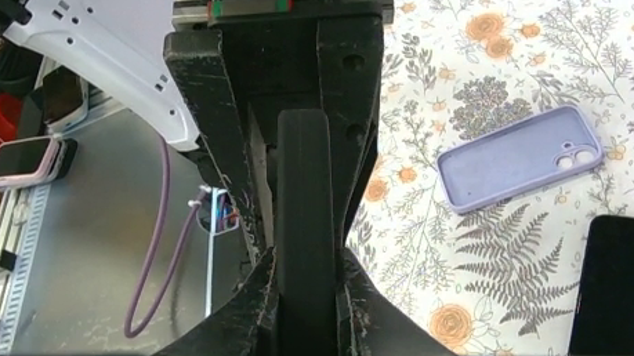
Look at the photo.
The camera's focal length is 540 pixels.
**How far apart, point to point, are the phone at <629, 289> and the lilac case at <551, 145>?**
16 centimetres.

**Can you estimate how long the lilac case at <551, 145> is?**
15 centimetres.

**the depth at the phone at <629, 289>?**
44 centimetres.

